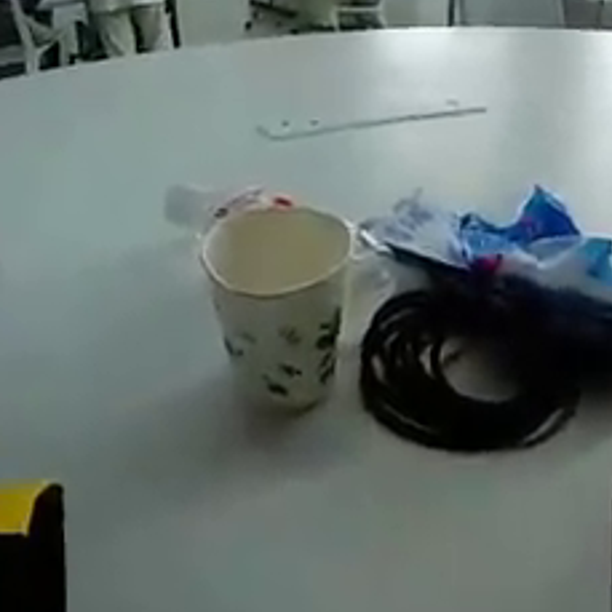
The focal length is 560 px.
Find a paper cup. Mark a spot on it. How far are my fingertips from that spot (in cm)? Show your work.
Where the fingertips would meet: at (326, 454), depth ~ 12.4 cm
Paper cup: at (273, 257), depth ~ 27.8 cm
Ahead = object depth - fingertip depth = 27.8 - 12.4 = 15.4 cm
Right of the fingertips ~ -2.9 cm
Down from the fingertips ~ -4.0 cm
Total distance = sqrt(ahead**2 + right**2 + down**2) = sqrt(15.4**2 + (-2.9)**2 + (-4.0)**2) = 16.2 cm
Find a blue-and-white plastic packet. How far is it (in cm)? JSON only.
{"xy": [565, 268], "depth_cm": 25.6}
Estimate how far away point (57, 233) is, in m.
0.418
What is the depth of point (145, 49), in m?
2.685
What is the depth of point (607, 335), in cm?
26.8
